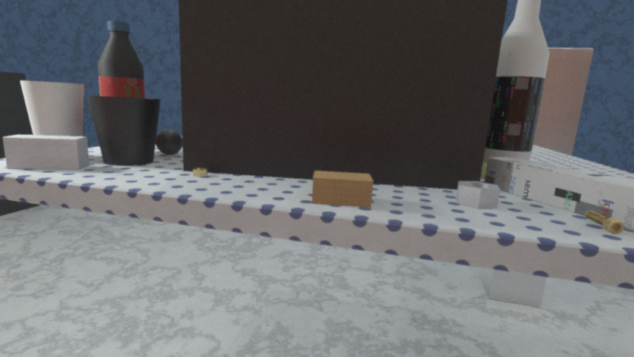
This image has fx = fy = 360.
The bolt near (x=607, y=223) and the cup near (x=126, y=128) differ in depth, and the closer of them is the bolt.
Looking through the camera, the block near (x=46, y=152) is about 44 centimeters away.
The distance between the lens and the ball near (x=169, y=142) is 58 centimeters.
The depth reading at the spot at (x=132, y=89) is 55 centimeters.
